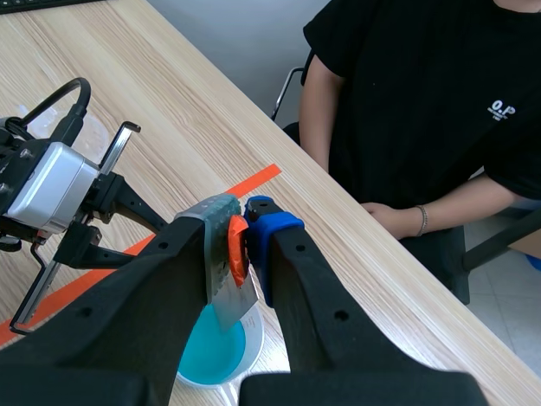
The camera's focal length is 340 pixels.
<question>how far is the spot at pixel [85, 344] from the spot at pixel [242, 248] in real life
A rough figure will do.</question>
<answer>About 6 cm apart.</answer>
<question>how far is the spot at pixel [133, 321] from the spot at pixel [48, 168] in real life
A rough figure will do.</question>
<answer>About 15 cm apart.</answer>
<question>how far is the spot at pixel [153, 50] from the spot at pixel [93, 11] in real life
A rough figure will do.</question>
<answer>About 15 cm apart.</answer>
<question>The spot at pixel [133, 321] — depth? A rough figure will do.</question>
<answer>I'd estimate 7 cm.</answer>
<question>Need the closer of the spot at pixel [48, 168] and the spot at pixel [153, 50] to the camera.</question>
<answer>It looks like the spot at pixel [48, 168] is nearer.</answer>
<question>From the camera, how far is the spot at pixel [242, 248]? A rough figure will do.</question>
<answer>It's about 12 cm away.</answer>
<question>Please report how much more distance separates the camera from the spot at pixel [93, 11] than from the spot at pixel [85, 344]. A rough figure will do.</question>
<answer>About 57 cm.</answer>
